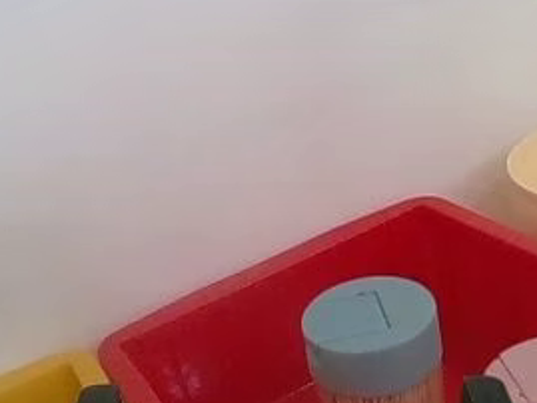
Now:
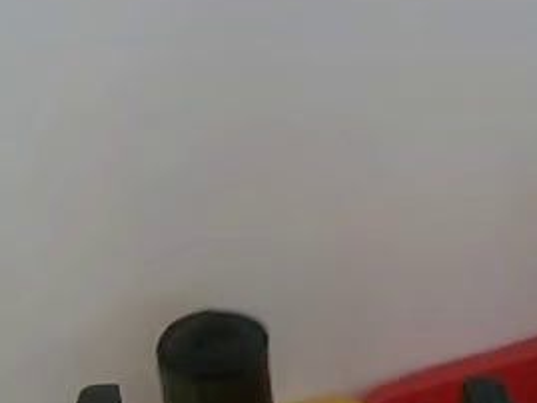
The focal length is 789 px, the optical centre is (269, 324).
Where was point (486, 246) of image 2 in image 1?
[206, 119]
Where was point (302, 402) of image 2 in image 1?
[13, 371]
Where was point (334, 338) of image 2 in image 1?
[22, 272]
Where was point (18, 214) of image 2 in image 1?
out of view
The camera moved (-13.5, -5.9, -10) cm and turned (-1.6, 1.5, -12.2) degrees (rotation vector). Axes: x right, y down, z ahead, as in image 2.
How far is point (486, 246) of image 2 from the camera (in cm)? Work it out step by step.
In image 1: (206, 119)
Lens distortion: small
Without the rotation = (206, 119) rotated by (1.6, -1.5, 12.2) degrees = (232, 84)
Disparity in x = 232 − 486 = -254 px
Pixels from centre = 232 − 269 = -37 px
Depth = (focal length × move right − pixels from centre × move ahead) ÷ disparity = (789 × (-13.5) − (-37) × (-10)) ÷ (-254) = (-10651.5 − 370) ÷ (-254) = -11021.5 ÷ (-254) = 43.4 cm
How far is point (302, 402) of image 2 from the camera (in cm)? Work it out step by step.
In image 1: (13, 371)
Lens distortion: small
Without the rotation = (13, 371) rotated by (1.6, -1.5, 12.2) degrees = (-12, 292)
Disparity in x = -12 − 302 = -314 px
Pixels from centre = -12 − 269 = -281 px
Depth = (focal length × move right − pixels from centre × move ahead) ÷ disparity = (789 × (-13.5) − (-281) × (-10)) ÷ (-314) = (-10651.5 − 2810) ÷ (-314) = -13461.5 ÷ (-314) = 42.9 cm
